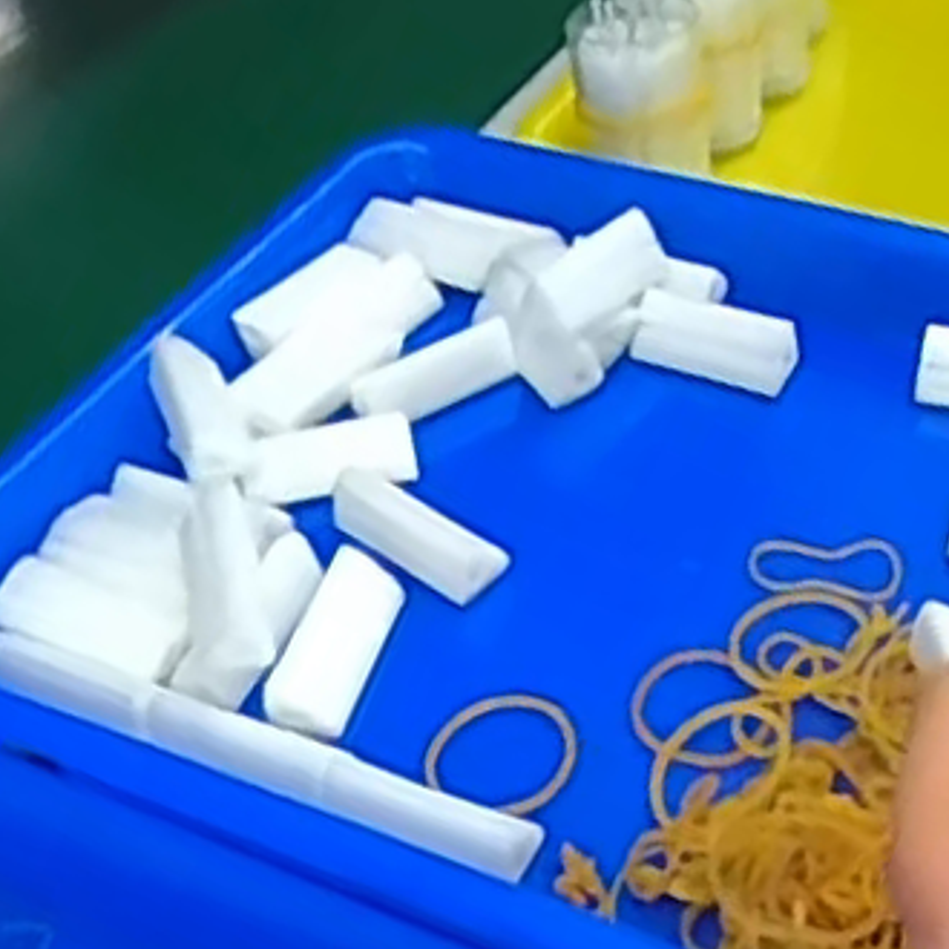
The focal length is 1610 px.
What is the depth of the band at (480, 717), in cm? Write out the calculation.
Edges: (422, 753), (581, 752)
True span ≈ 3.5 cm
Span in the image = √((581 − 422)² + (753 − 752)²) = 159 px
Distance = focal length × true span / span in the image = 1610 × 3.5 / 159 = 35.4 cm
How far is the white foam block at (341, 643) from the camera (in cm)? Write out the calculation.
Edges: (374, 559), (291, 731)
True span ≈ 4.4 cm
Span in the image = √((374 − 291)² + (731 − 559)²) = 191 px
Distance = focal length × true span / span in the image = 1610 × 4.4 / 191 = 37.1 cm
